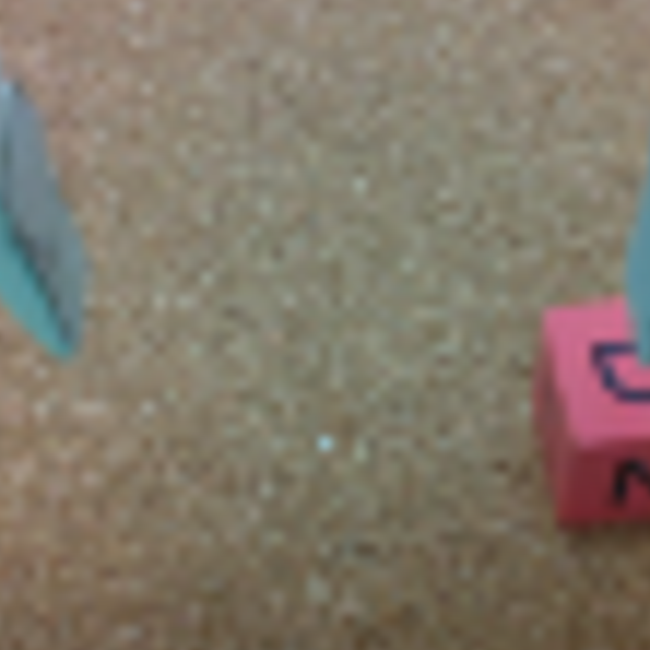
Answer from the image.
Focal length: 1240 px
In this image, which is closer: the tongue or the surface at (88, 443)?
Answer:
tongue not visible
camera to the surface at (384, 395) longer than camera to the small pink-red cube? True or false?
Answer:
true
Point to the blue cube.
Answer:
no blue cube visible
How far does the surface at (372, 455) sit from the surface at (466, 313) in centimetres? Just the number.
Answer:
5
